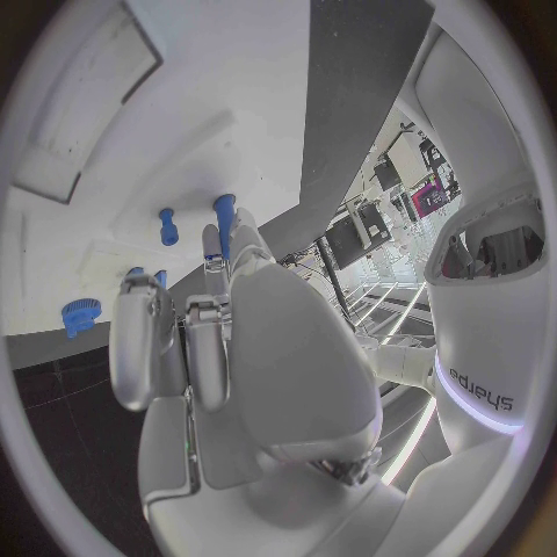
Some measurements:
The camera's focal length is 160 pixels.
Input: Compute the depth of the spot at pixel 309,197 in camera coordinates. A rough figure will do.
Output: 24 cm
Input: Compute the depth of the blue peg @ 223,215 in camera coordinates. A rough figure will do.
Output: 12 cm
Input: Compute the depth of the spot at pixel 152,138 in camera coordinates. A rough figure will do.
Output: 5 cm
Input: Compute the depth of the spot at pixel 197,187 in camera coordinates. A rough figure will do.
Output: 10 cm
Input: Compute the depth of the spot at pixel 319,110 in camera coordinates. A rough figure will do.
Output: 9 cm
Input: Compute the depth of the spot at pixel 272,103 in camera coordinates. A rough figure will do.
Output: 7 cm
